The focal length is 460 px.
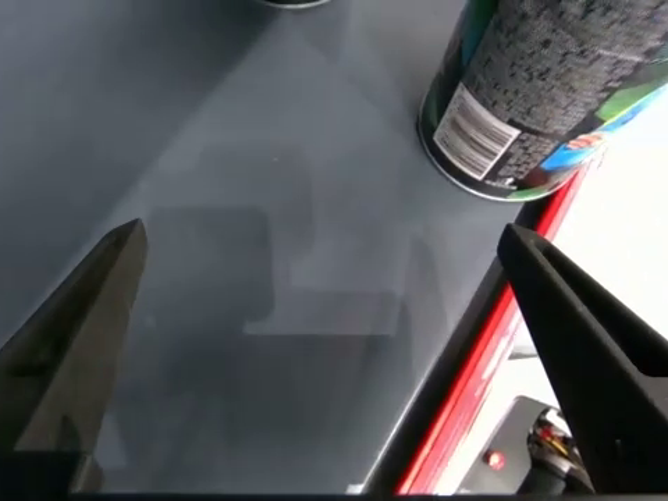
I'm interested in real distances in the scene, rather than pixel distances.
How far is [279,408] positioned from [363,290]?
53 mm

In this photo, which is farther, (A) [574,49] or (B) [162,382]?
(B) [162,382]

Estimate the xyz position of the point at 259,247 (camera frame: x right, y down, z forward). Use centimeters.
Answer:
(-3.0, -0.1, 17.7)

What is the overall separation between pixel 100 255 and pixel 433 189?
0.131 metres

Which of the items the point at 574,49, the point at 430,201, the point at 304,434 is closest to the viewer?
the point at 574,49

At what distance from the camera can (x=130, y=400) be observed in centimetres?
15.6

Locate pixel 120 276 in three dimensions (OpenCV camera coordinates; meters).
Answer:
(-0.049, 0.006, 0.101)

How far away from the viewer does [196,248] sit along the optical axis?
17.6 centimetres

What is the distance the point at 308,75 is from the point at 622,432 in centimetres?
17.4

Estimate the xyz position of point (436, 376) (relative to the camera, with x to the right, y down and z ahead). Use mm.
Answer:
(35, 45, 167)

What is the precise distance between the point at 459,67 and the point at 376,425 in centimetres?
12.2

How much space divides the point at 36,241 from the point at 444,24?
0.660 ft

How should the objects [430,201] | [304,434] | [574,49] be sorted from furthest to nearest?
[430,201], [304,434], [574,49]

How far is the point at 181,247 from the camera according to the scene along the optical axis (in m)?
0.176

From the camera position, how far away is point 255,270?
17.4cm

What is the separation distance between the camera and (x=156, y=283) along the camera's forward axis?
0.171 metres

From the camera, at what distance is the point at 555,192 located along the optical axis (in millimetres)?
193

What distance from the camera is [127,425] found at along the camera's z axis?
6.02 inches

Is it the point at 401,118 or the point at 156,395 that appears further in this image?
the point at 401,118

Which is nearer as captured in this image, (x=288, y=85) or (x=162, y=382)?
(x=162, y=382)

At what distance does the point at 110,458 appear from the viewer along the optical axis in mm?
149

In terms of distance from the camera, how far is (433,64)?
0.210 m
